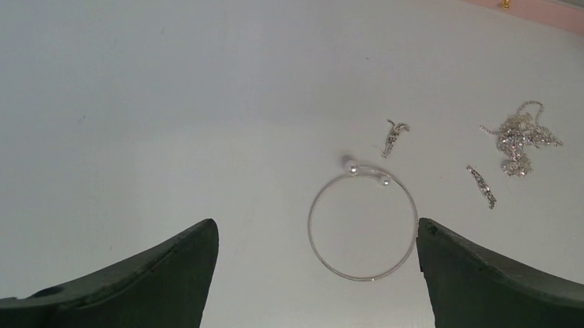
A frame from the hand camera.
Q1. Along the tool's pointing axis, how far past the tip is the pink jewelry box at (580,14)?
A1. ~278 millimeters

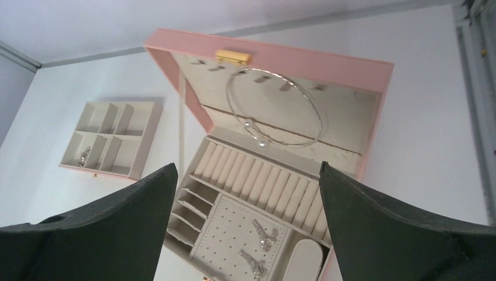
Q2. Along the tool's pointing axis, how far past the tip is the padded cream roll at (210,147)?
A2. ~155 millimeters

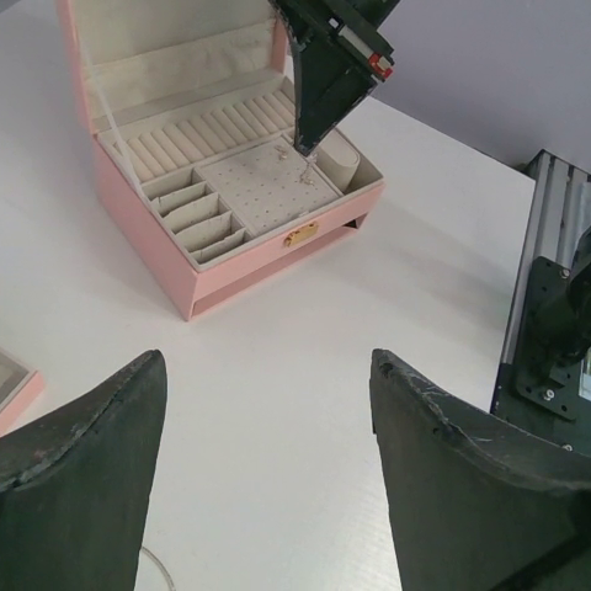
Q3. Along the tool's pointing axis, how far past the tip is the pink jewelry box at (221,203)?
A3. ~283 millimeters

